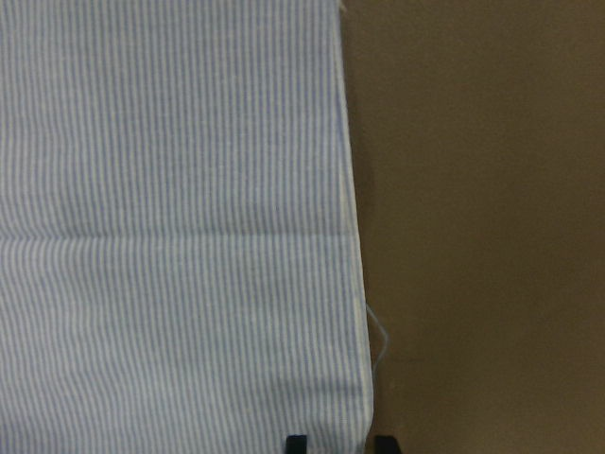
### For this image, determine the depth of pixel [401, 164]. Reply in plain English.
About 0.149 m.

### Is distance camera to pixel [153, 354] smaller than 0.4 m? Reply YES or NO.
YES

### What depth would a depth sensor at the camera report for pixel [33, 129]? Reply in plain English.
I'd estimate 0.150 m.

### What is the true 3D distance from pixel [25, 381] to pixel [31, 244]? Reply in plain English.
0.051 m or so.

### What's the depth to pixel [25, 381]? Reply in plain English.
About 0.159 m from the camera.

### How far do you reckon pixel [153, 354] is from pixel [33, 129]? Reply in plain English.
0.089 m or so.

